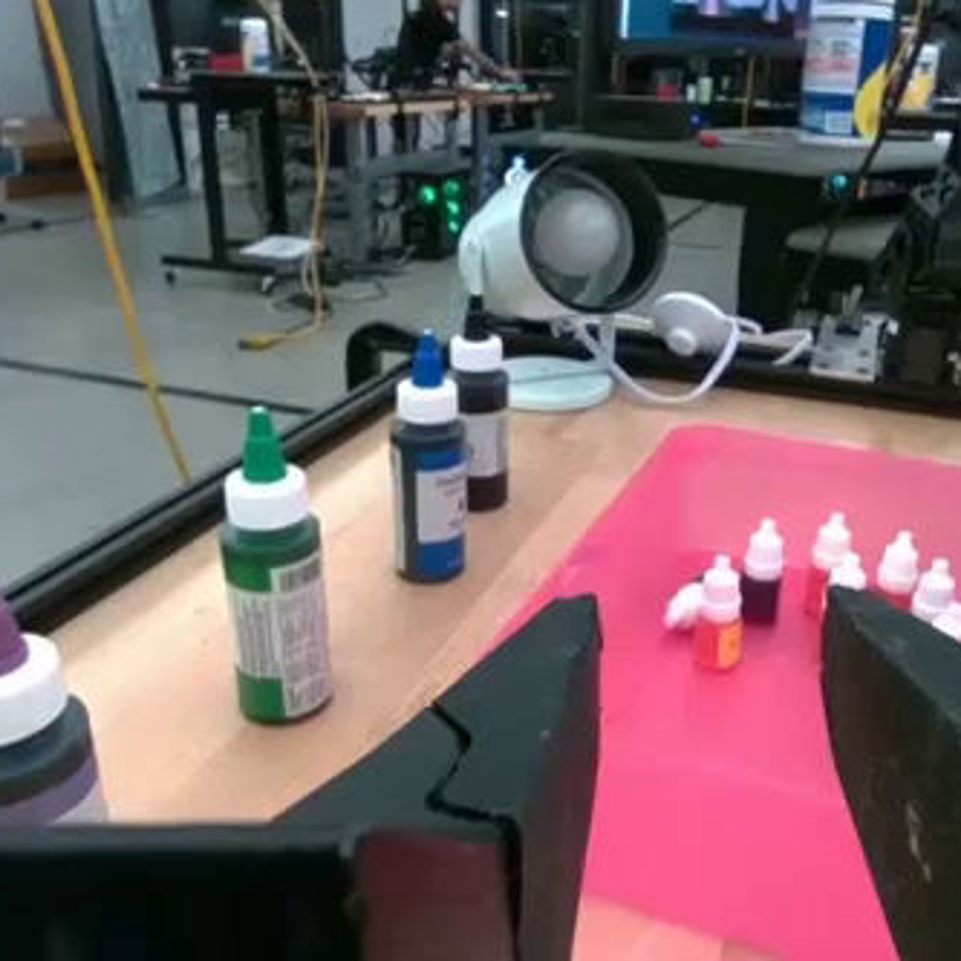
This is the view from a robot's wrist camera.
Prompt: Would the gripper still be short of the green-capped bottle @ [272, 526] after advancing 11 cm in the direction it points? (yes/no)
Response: Yes

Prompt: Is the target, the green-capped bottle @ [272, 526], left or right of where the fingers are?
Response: Left!

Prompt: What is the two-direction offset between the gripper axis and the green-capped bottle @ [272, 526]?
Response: Go 0.129 m to the left and 0.077 m down.

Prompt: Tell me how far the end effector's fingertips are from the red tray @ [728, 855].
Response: Around 0.181 m, I'd say.

